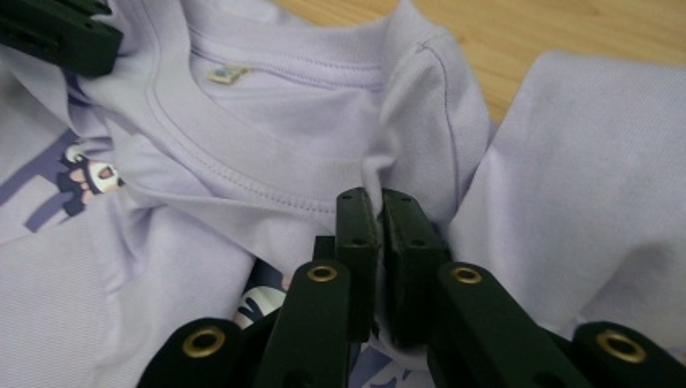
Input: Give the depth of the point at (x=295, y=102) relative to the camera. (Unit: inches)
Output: 5.9
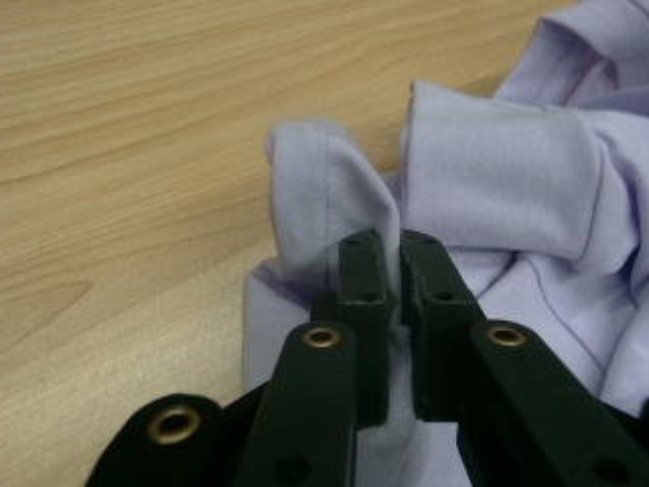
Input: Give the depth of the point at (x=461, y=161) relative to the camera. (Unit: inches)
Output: 5.1
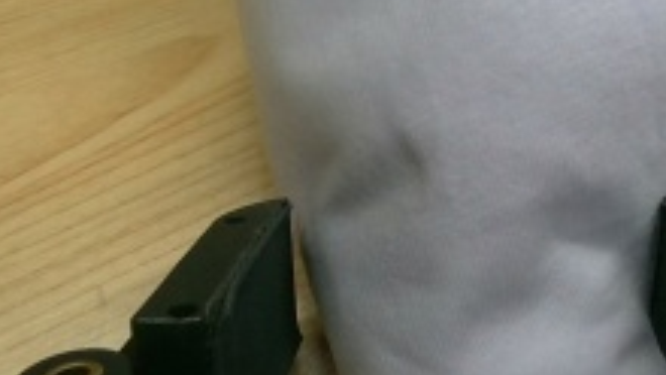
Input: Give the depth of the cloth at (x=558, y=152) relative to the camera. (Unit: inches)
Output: 3.3
